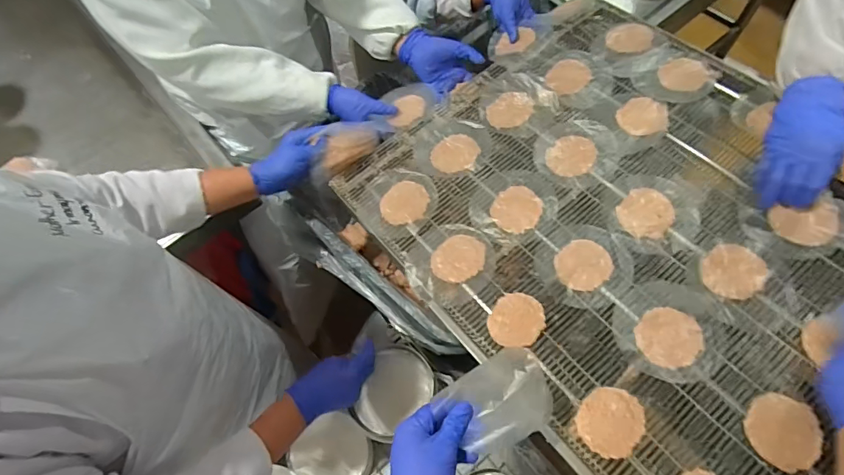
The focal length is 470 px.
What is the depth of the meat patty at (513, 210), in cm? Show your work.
Edges: (489, 210), (543, 210)
Real size ≈ 7.8 cm
Apparent size = 543 - 489 = 54 px
Distance from the camera = focal length × real size / apparent size = 470 × 7.8 / 54 = 67.9 cm
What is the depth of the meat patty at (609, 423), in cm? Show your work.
Edges: (608, 386), (608, 459)
Real size ≈ 8.2 cm
Apparent size = 459 - 386 = 73 px
Distance from the camera = focal length × real size / apparent size = 470 × 8.2 / 73 = 52.8 cm
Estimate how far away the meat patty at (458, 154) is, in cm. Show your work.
Edges: (430, 153), (480, 153)
Real size ≈ 7.9 cm
Apparent size = 480 - 430 = 50 px
Distance from the camera = focal length × real size / apparent size = 470 × 7.9 / 50 = 74.3 cm
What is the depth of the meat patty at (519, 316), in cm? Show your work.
Edges: (486, 319), (546, 319)
Real size ≈ 7.6 cm
Apparent size = 546 - 486 = 60 px
Distance from the camera = focal length × real size / apparent size = 470 × 7.6 / 60 = 59.5 cm
